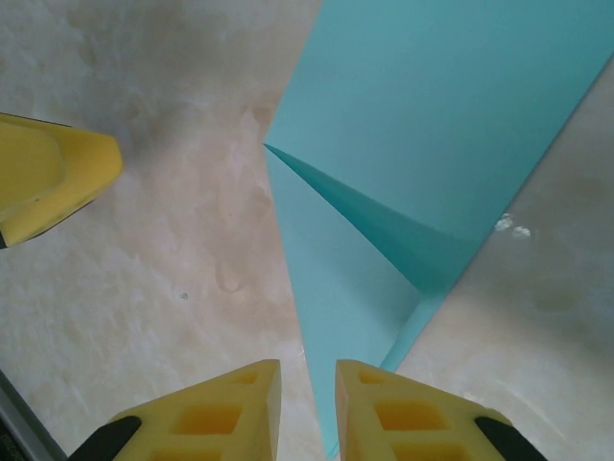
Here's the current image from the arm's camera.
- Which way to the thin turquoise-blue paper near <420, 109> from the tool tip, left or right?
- Right, as far as I can tell.
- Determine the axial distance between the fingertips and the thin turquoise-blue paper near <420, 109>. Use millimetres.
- Close to 68 mm.
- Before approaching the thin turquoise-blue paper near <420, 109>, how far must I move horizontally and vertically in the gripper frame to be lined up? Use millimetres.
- Move 39 mm right and 54 mm up.
